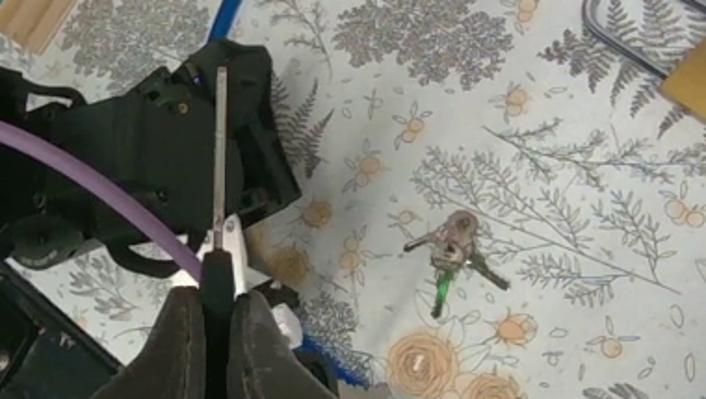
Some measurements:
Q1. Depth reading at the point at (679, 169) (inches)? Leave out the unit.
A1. 17.2

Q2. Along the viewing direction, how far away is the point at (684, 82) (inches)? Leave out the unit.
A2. 17.1

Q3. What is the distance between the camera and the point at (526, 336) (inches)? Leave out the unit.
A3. 17.2

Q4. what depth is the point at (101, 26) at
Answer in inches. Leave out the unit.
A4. 25.2

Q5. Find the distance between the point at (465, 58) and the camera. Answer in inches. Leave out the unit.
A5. 19.8

